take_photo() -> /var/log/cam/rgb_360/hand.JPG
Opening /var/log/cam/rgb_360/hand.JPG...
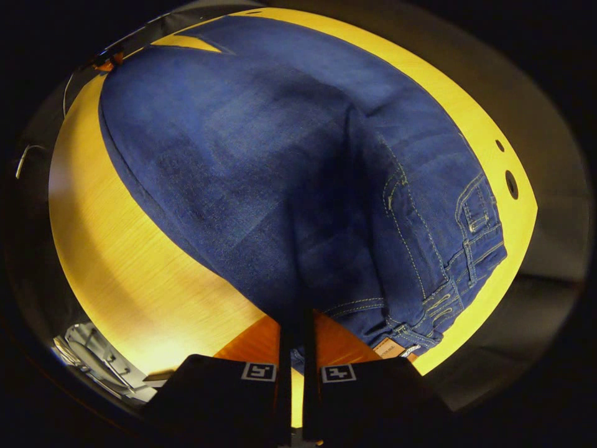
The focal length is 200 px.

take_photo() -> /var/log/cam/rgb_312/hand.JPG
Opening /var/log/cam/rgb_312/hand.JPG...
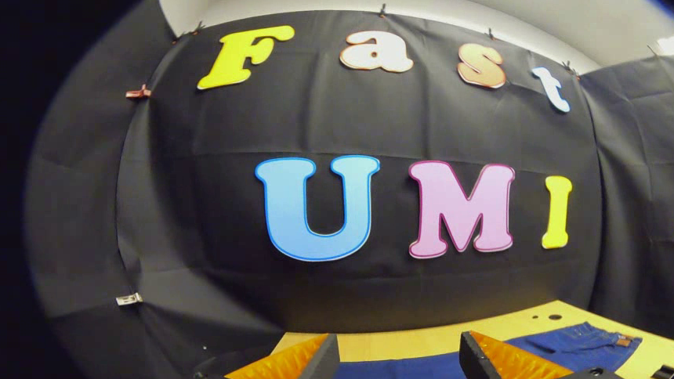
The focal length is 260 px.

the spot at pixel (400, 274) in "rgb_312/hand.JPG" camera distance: 700 mm
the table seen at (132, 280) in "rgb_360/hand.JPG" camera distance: 129 mm
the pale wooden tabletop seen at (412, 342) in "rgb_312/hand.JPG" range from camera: 619 mm
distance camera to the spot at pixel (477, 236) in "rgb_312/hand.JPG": 689 mm
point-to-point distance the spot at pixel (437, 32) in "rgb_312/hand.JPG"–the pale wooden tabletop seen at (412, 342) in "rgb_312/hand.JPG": 1345 mm
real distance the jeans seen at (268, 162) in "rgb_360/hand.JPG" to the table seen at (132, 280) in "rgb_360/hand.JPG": 172 mm
